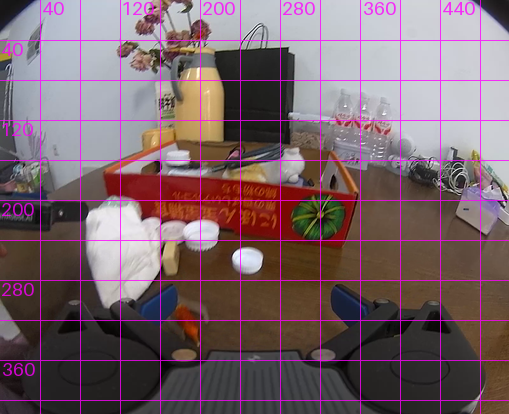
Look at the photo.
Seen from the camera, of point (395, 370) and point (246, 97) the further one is point (246, 97).
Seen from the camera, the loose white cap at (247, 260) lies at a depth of 23 centimeters.
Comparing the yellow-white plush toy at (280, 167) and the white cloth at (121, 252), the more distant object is the yellow-white plush toy.
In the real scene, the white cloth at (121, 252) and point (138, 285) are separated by 4 centimeters, point to point.
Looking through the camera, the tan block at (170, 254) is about 21 centimeters away.
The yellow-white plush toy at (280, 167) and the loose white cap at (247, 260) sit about 16 centimeters from each other.
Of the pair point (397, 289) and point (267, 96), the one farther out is point (267, 96).
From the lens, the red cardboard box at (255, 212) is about 26 centimeters away.
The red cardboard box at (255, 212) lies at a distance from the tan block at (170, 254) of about 10 centimeters.
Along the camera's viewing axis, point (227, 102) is 65 centimeters out.
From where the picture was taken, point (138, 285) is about 19 centimeters away.
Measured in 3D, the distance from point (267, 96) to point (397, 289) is 60 centimeters.
